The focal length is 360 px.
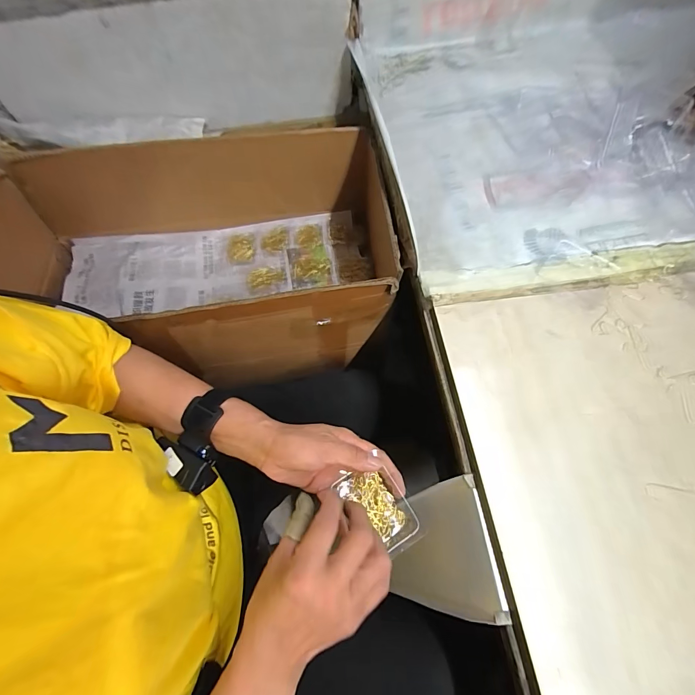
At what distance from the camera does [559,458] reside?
34.0 centimetres

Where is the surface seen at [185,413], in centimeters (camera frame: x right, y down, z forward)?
(-16.3, 6.7, 34.8)

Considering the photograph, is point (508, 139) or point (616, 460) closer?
point (616, 460)

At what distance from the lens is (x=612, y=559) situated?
300mm

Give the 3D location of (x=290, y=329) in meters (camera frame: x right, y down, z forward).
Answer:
(-0.080, -0.023, 0.494)

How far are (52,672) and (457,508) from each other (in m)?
0.317

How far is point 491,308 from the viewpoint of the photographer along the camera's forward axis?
1.363 ft

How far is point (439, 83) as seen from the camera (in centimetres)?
58.8

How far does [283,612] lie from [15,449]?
0.655 feet

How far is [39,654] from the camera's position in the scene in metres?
0.169

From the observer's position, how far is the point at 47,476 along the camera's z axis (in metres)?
0.202

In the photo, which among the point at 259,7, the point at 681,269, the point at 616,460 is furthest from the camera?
the point at 259,7

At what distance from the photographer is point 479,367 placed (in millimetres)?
386

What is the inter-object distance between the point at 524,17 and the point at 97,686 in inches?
36.79

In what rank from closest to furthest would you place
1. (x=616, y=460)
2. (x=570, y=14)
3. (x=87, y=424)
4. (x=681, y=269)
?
(x=87, y=424) → (x=616, y=460) → (x=681, y=269) → (x=570, y=14)

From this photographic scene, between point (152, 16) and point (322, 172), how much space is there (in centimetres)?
32.1

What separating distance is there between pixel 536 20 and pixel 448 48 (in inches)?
5.64

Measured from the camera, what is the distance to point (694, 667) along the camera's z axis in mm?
267

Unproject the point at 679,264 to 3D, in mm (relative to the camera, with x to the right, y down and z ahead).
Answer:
(383, -94, 440)

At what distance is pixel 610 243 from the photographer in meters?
0.457

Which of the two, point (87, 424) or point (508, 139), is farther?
point (508, 139)

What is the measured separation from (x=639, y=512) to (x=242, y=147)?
674mm

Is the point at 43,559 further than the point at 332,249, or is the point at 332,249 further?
the point at 332,249
